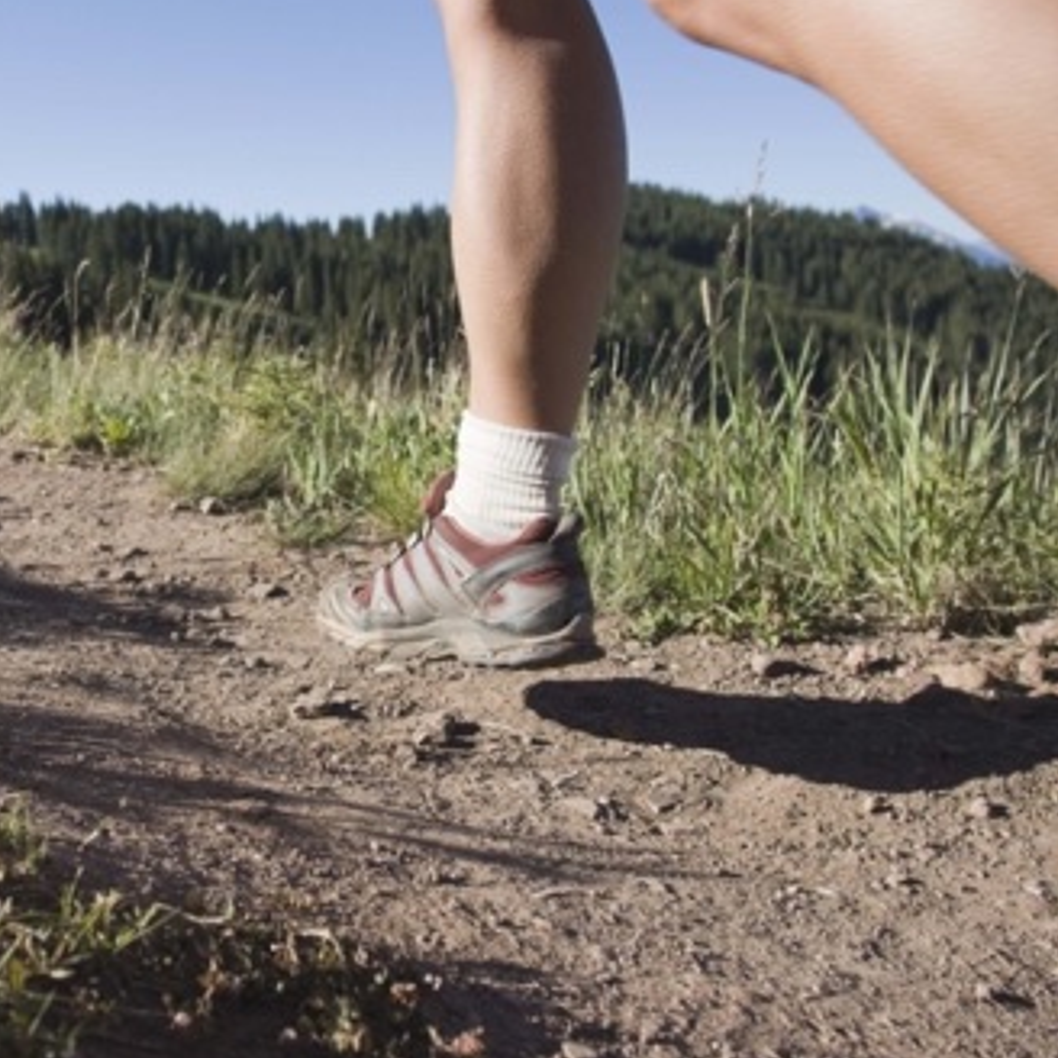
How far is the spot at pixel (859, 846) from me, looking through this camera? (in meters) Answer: 1.840 m.
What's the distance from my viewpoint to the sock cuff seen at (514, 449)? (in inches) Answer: 80.4 in.
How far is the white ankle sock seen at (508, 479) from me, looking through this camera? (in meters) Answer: 2.043 m.
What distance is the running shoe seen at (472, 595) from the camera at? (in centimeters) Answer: 205.1 cm.
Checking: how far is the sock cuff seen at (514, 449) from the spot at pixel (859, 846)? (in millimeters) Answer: 466 mm.
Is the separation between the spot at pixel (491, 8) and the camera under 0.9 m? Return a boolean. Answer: False
